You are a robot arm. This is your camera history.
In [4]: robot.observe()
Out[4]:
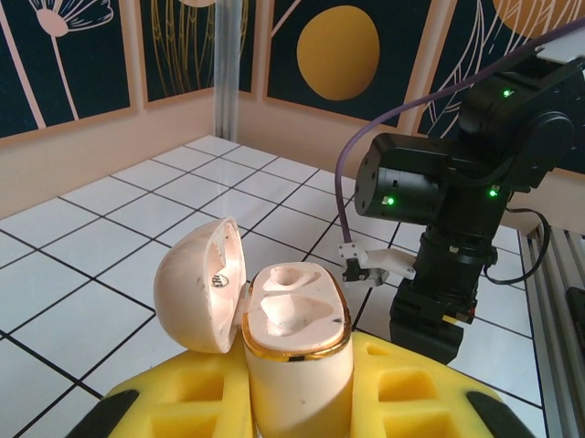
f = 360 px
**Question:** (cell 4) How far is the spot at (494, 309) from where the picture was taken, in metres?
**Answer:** ~0.472 meters

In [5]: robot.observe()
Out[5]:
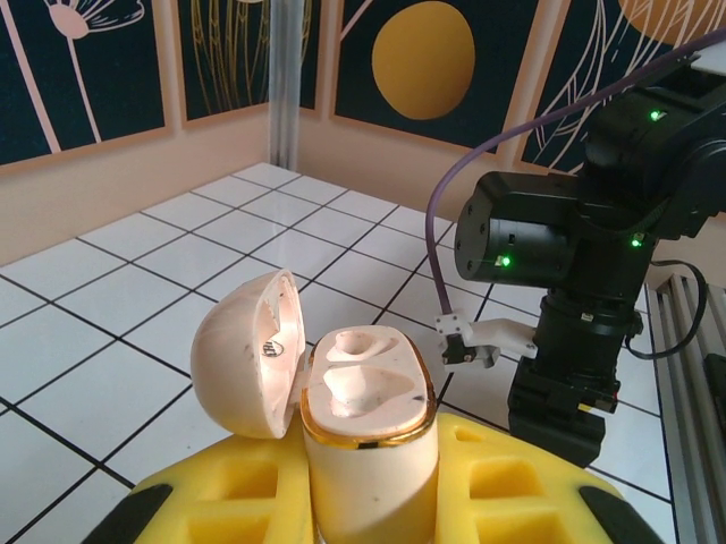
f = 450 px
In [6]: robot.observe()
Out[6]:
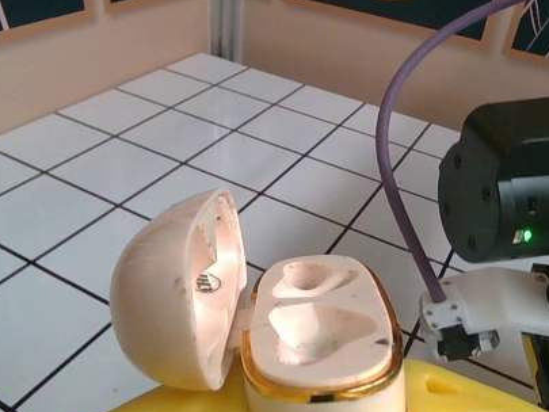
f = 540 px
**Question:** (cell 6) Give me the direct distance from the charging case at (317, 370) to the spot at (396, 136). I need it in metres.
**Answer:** ~0.658 meters

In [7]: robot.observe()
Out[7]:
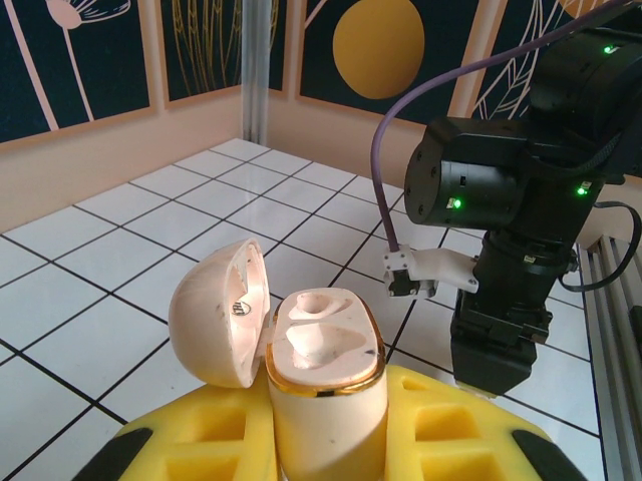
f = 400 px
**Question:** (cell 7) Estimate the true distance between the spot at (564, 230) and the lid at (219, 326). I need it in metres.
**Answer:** ~0.268 meters

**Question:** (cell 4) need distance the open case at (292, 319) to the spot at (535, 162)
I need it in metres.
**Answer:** ~0.255 meters

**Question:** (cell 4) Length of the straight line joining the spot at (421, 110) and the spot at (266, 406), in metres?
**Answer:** ~0.741 meters

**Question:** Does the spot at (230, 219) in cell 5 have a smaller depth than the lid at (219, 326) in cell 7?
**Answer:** No

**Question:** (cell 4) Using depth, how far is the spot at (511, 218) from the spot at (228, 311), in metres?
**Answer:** ~0.791 meters

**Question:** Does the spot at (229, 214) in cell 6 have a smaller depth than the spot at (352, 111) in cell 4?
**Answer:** Yes

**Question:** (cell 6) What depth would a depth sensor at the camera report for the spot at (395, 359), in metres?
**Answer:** ~0.069 meters

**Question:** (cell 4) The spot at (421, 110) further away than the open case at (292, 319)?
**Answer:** Yes

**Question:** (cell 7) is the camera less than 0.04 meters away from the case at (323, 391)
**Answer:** No

